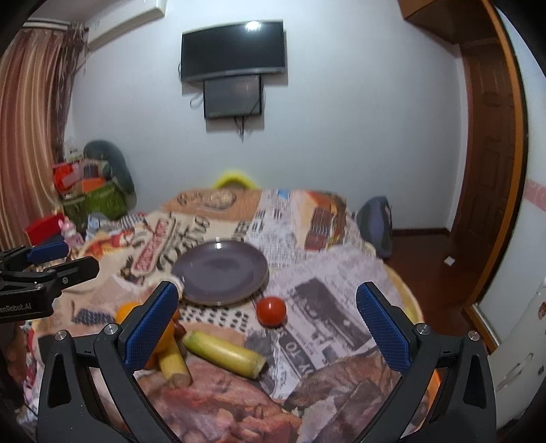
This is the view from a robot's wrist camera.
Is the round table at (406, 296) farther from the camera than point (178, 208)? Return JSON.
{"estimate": false}

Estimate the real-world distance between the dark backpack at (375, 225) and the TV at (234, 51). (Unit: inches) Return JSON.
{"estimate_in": 60.9}

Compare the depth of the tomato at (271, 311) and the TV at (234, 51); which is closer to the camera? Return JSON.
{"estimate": "tomato"}

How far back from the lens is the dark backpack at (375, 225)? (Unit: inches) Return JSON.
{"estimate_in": 52.8}

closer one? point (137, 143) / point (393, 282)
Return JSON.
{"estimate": "point (393, 282)"}

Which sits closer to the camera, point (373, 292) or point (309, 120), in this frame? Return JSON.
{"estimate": "point (373, 292)"}

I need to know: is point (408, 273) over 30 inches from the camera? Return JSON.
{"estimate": true}

